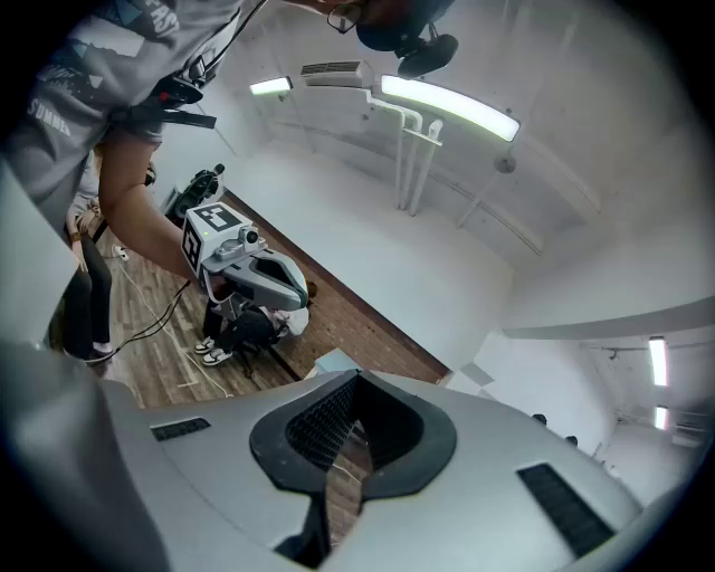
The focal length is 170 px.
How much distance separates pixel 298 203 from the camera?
2429 millimetres

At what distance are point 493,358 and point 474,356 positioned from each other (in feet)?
0.731

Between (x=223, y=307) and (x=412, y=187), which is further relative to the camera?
(x=412, y=187)

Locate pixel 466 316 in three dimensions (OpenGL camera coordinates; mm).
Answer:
(1287, -351, -1793)

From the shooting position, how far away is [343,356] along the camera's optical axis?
183.4cm

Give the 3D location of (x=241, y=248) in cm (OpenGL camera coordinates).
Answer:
(-16.6, 5.5, -21.1)

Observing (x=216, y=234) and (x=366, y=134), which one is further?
(x=366, y=134)

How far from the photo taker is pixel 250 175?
2809 millimetres

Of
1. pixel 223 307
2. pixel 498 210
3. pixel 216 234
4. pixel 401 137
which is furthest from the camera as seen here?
pixel 498 210

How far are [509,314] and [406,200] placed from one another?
6.203 ft

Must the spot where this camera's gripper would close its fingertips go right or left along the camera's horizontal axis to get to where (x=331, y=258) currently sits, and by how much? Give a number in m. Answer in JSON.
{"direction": "left", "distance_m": 0.337}

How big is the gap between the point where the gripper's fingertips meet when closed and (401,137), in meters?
1.814

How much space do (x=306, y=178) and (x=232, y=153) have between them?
229.5 cm

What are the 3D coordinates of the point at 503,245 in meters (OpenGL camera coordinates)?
(1.846, 0.534, -1.727)

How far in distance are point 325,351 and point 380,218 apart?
6.203 ft

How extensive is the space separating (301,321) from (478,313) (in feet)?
6.760

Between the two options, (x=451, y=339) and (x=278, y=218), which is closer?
(x=451, y=339)

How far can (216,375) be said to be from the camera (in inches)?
44.99

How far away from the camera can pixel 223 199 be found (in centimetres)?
297.3

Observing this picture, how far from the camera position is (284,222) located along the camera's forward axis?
93.89 inches

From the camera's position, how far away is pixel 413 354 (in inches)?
75.00

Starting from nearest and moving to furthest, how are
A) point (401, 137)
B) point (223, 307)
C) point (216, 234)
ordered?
point (216, 234) → point (223, 307) → point (401, 137)

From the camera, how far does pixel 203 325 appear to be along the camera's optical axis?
1.297 m

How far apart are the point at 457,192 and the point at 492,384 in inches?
92.01

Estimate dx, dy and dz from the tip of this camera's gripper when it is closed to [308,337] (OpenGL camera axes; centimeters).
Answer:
(-62.9, -60.7, -199.6)

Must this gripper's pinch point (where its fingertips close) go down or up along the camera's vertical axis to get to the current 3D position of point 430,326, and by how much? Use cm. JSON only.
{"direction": "down", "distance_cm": 40.2}

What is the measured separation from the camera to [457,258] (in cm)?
194.7
